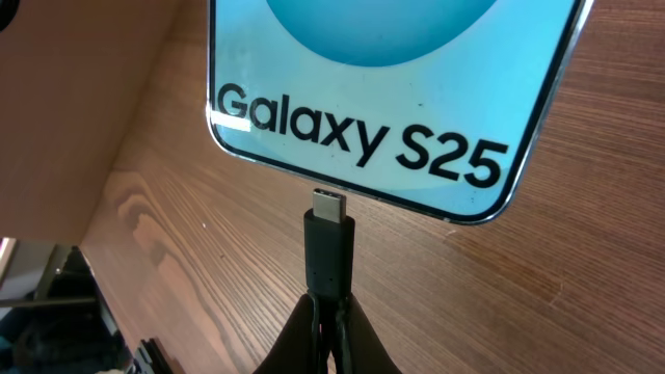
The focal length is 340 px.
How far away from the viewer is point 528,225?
0.261 meters

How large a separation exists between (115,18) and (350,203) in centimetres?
61.0

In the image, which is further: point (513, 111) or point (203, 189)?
point (203, 189)

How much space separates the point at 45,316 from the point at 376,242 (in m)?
2.252

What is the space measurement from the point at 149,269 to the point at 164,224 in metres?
0.081

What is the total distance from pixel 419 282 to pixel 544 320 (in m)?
0.097

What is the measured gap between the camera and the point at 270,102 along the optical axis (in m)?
0.069

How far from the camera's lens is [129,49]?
2.196 feet

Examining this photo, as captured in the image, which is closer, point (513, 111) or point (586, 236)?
point (513, 111)

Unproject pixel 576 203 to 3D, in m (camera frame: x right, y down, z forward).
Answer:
(0.182, 0.013, 0.247)

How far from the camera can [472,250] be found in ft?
0.922

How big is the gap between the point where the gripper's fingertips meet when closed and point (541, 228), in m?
0.229

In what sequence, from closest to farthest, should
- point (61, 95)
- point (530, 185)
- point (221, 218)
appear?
1. point (530, 185)
2. point (221, 218)
3. point (61, 95)

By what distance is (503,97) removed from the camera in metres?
0.054

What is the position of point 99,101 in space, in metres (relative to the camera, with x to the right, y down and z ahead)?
(-0.463, -0.171, 0.672)

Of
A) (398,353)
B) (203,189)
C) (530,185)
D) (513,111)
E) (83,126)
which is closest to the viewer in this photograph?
(513,111)

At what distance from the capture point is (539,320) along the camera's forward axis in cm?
24.4

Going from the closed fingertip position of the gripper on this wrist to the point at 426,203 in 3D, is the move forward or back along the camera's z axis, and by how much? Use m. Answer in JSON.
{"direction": "back", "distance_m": 0.032}

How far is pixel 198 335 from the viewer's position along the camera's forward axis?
0.458 m

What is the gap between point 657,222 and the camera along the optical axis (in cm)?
22.0

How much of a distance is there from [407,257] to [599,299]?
0.459 ft

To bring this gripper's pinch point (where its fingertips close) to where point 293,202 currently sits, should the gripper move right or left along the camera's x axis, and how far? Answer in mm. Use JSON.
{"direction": "left", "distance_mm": 43}

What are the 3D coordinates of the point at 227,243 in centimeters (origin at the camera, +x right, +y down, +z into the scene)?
(-14.0, 7.9, 46.2)

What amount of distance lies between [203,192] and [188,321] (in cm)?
18.8

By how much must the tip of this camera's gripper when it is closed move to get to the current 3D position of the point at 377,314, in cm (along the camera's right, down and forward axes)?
(4.6, 8.6, 22.2)

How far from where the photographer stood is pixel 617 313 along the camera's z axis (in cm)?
22.1

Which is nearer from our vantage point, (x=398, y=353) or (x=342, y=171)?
(x=342, y=171)
